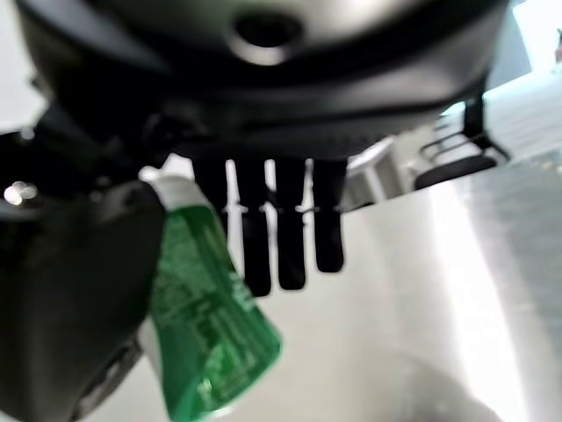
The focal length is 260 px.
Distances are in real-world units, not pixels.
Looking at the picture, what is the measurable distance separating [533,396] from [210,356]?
0.108m

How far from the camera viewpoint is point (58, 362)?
0.069 meters

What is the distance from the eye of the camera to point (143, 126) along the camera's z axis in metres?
0.062

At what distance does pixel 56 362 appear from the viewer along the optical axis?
68 mm

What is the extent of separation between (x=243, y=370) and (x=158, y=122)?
74 millimetres

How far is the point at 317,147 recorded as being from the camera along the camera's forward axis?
0.229 feet

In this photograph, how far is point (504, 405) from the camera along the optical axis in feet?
0.291

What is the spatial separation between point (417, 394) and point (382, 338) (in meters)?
0.031

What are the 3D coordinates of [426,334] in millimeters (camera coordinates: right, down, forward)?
(70, 55, 126)

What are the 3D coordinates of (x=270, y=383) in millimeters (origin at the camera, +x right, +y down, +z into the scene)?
(-5, 90, 144)

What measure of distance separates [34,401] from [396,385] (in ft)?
0.411

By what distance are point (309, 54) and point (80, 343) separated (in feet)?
0.291

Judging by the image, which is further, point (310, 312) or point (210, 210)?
point (310, 312)

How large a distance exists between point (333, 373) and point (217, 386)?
76mm

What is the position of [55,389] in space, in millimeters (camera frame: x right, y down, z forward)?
(-61, 46, 71)

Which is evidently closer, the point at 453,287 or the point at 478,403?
the point at 478,403

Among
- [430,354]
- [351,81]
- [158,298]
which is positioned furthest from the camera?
[430,354]

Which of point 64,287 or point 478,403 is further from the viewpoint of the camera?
point 478,403

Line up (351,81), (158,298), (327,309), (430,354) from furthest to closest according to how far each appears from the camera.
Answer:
(327,309), (430,354), (158,298), (351,81)

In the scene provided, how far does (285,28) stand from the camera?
4.7cm

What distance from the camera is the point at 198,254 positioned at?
8.4 cm

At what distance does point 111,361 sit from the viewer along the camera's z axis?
0.082 meters

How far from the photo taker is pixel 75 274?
2.38 inches
